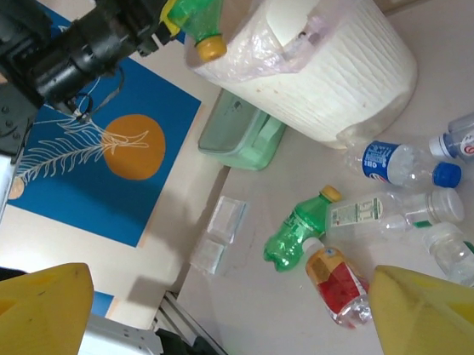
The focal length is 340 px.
Question: When packing a bag, which of the red-printed bottle located at (342, 288) or the yellow cap located at (212, 48) is the bulkier item to fit in? Return JSON.
Answer: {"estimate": "the red-printed bottle"}

Question: Mirror the photo across its vertical centre line. From the blue cap located at (448, 174), which way is the yellow cap located at (212, 48) now, left or right? Return JSON.
Answer: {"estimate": "right"}

Question: Seen from the camera, which direction should I sweep my arm to get from the red-printed bottle located at (342, 288) over to the blue cap located at (448, 174): left or right? Return JSON.
Answer: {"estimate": "right"}

Question: If a robot wrongly reported which side of the yellow cap located at (212, 48) the red-printed bottle located at (342, 288) is on, what did it report, left or right? Return JSON.
Answer: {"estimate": "left"}

Question: If you cropped rows off the bottom of the photo one at a time, which of the yellow cap located at (212, 48) or the red-printed bottle located at (342, 288) would disappear first? Return JSON.
Answer: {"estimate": "the red-printed bottle"}

Question: To photograph it on a seamless paper sweep, which of the red-printed bottle located at (342, 288) or the yellow cap located at (212, 48) would need the longer sheet? Return JSON.
Answer: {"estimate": "the red-printed bottle"}

